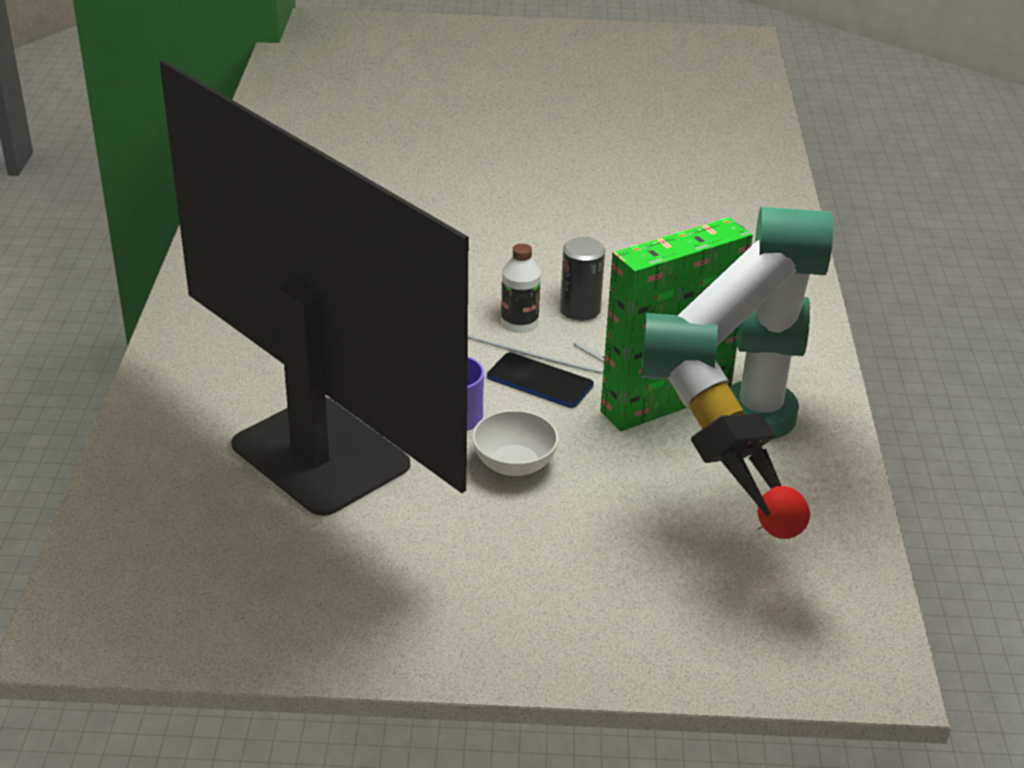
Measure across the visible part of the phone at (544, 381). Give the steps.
Physical span ~ 14.9 cm
Opposite edges: (495, 364), (585, 395)
Span in the image = sqrt((585 - 495)**2 + (395 - 364)**2) = 95 px
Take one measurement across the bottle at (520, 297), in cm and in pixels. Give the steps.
Physical span ~ 14.4 cm
Opposite edges: (519, 332), (522, 243)
Span in the image = sqrt((522 - 519)**2 + (332 - 243)**2) = 89 px
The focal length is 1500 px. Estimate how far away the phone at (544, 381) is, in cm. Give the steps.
Depth = focal length * physical span / span in the image = 1500 * 14.9 / 95 = 235.3 cm
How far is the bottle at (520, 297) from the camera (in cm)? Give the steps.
Depth = focal length * physical span / span in the image = 1500 * 14.4 / 89 = 242.7 cm
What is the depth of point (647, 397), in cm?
214.2
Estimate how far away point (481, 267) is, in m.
2.497
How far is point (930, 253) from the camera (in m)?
4.337
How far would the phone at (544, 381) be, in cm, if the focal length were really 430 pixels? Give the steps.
Depth = focal length * physical span / span in the image = 430 * 14.9 / 95 = 67.4 cm
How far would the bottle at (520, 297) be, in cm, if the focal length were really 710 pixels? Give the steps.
Depth = focal length * physical span / span in the image = 710 * 14.4 / 89 = 114.9 cm
